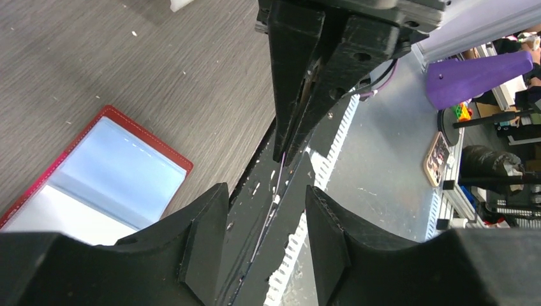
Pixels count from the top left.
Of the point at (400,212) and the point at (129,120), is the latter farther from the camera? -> no
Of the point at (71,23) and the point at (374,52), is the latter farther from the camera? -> no
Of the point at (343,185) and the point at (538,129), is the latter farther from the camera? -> yes
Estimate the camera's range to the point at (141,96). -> 28.5 cm
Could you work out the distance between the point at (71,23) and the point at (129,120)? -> 10.2 cm
